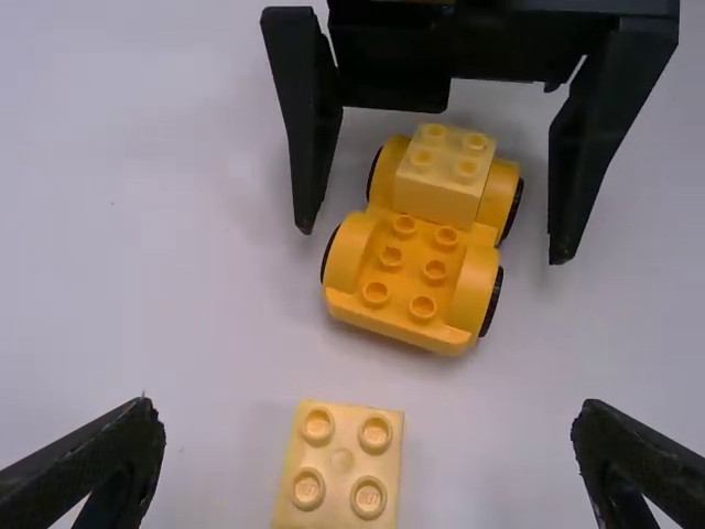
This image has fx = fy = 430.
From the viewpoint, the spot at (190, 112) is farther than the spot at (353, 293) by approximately 0.091 meters.
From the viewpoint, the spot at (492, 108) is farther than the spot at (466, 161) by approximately 0.084 meters.
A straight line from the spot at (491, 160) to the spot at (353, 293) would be 0.073 meters long.
